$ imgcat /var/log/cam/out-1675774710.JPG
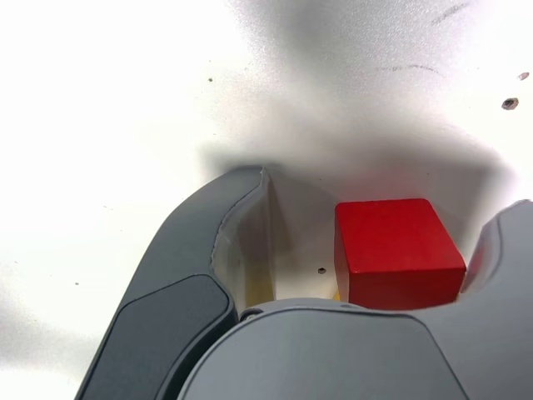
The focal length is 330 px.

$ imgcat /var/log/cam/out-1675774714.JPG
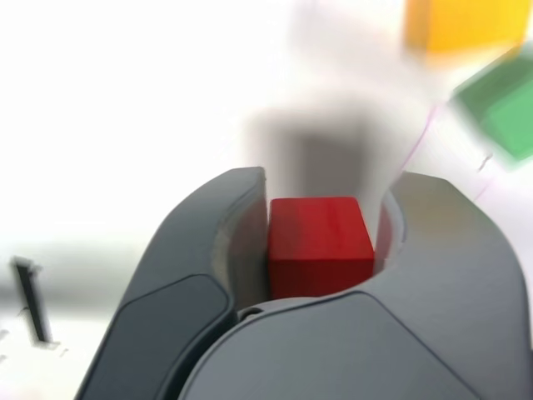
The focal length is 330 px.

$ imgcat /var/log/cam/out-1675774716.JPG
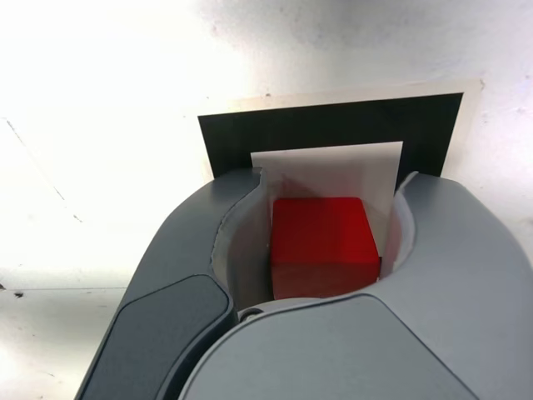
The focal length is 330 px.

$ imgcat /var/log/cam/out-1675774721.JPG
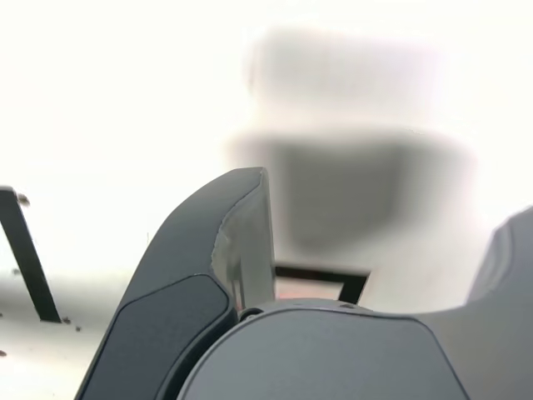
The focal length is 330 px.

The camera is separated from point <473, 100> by 7.3 inches.
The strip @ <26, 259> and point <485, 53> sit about 13.8 inches from each other.
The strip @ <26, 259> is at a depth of 10.4 inches.
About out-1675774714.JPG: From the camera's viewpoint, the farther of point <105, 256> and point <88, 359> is point <88, 359>.
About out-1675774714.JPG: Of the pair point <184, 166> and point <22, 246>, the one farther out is point <22, 246>.
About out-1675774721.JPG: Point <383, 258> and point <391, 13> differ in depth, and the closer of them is point <391, 13>.
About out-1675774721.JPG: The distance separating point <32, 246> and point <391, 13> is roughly 11.6 inches.
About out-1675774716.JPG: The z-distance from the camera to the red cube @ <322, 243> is 4.9 inches.
